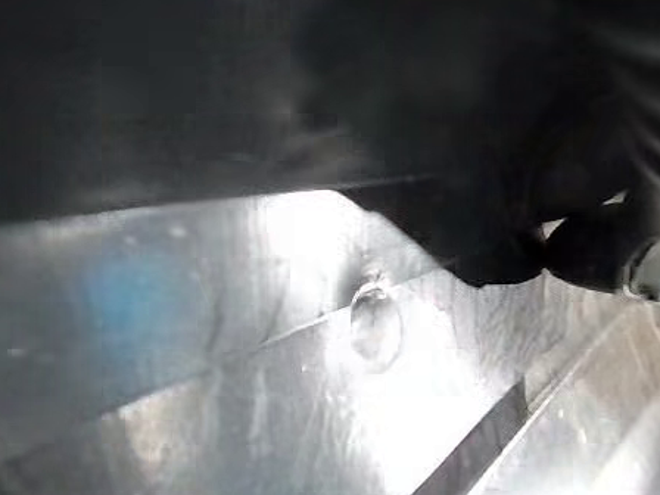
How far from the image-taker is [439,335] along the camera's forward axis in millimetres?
86

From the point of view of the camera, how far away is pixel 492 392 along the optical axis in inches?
3.61

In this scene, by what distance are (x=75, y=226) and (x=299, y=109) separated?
31 millimetres

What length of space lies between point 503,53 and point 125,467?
7.1 centimetres

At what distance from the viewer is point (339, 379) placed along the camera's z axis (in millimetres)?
69

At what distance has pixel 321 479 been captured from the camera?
6.2cm

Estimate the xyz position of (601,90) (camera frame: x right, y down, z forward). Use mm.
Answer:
(46, -27, 72)

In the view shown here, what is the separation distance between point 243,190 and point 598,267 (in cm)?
7.2

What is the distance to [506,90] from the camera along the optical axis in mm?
70

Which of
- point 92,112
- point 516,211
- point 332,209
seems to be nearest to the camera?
point 92,112

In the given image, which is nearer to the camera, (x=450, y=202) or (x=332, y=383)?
(x=332, y=383)

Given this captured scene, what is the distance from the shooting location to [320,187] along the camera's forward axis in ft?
0.246

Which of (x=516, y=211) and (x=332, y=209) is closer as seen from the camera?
(x=332, y=209)

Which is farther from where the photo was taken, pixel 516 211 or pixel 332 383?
pixel 516 211

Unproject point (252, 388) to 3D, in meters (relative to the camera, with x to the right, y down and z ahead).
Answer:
(-0.010, 0.019, 0.061)

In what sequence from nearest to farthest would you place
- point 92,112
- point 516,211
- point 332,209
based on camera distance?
point 92,112 < point 332,209 < point 516,211

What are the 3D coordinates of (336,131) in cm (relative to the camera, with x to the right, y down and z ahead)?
(0.1, -1.7, 7.0)

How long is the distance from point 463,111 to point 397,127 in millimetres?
11

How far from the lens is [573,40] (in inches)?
2.35

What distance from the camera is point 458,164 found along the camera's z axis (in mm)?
84

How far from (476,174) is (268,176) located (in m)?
0.042

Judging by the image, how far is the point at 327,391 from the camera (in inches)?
2.65
